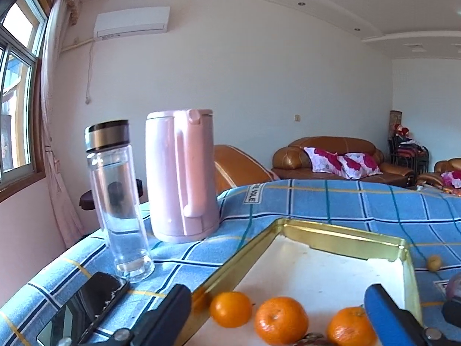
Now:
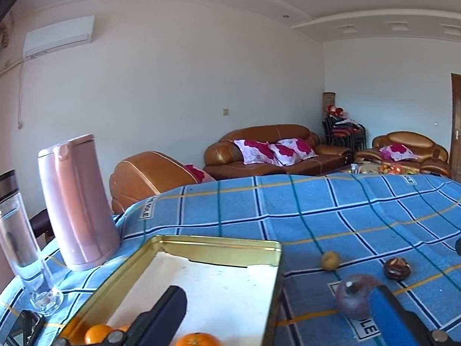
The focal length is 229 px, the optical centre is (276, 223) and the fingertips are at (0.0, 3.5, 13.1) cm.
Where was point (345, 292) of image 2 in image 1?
[459, 284]
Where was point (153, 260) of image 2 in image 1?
[273, 242]
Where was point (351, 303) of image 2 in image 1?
out of view
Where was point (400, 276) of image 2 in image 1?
out of view
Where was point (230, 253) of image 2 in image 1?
[352, 245]
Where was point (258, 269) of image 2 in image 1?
[378, 262]
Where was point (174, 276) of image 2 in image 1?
[297, 260]
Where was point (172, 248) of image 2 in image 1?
[294, 234]
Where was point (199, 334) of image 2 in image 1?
[358, 307]
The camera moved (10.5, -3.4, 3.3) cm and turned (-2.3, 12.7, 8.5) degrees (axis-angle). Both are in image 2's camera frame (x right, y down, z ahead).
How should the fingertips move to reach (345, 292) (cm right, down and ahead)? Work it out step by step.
In image 1: (459, 284)
Lens distortion: too large to triangulate
Depth by eye ≈ 20.8 cm
Right of the camera ≈ 6.7 cm
Down from the camera ≈ 6.7 cm
Offset = (right, down, depth) − fingertips = (6.7, 6.7, 20.8) − (0.0, 3.5, 13.1) = (6.7, 3.2, 7.7) cm
Between the fingers? no
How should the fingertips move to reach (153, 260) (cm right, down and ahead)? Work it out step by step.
In image 1: (273, 242)
Lens distortion: too large to triangulate
Depth by eye ≈ 30.0 cm
Right of the camera ≈ -18.1 cm
Down from the camera ≈ 5.4 cm
Offset = (right, down, depth) − fingertips = (-18.1, 5.4, 30.0) − (0.0, 3.5, 13.1) = (-18.1, 1.9, 16.9) cm
Between the fingers? no
